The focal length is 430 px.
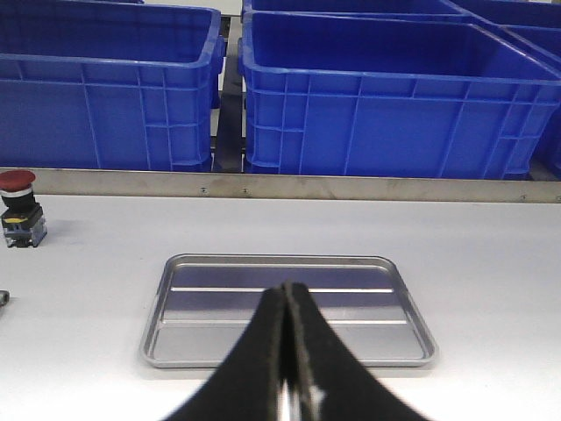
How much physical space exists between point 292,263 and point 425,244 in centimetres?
16.9

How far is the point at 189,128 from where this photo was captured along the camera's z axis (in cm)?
55.4

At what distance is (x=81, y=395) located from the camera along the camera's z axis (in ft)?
0.999

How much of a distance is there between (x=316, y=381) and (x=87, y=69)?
519mm

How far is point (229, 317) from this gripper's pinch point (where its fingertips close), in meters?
0.277

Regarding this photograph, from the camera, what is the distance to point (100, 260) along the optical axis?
0.449 m

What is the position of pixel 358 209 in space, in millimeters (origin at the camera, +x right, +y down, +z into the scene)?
(109, 11, 586)

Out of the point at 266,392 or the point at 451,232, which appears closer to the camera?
the point at 266,392

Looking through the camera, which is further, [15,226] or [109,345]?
[15,226]

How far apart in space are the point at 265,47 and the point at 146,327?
0.587m

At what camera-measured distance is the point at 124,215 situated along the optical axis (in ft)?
1.762

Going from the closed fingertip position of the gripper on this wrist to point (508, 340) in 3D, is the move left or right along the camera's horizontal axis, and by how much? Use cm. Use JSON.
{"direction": "right", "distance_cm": 19.7}

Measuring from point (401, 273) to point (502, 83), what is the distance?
27.2cm

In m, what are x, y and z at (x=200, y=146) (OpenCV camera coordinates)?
(-0.103, -0.072, 0.576)

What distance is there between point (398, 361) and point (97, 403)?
0.733 feet

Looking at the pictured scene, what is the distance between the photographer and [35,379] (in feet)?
1.032

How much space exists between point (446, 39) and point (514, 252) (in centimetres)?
46.1

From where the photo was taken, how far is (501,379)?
0.340 m

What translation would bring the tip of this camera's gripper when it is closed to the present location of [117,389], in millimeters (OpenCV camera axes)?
(-117, 103, 194)

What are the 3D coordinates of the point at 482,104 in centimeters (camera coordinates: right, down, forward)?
(25.8, -12.1, 54.9)

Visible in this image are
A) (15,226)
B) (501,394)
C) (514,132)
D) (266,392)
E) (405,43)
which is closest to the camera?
(266,392)

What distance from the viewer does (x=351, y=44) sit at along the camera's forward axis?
2.620ft

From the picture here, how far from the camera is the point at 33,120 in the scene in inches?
21.08

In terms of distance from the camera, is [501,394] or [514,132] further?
[514,132]

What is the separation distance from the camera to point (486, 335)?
0.382 m

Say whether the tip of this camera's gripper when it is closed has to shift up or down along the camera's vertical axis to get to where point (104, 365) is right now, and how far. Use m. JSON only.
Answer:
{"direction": "down", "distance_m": 0.092}

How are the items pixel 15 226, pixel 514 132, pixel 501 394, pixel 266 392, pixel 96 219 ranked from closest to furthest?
pixel 266 392 < pixel 501 394 < pixel 15 226 < pixel 96 219 < pixel 514 132
